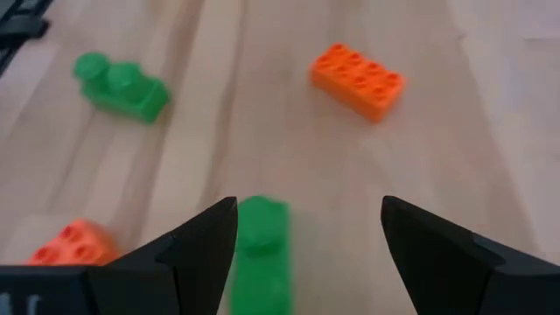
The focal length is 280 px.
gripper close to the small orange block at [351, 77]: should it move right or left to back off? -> left
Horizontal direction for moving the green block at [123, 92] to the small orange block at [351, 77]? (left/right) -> right
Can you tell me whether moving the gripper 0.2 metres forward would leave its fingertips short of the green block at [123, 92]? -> no
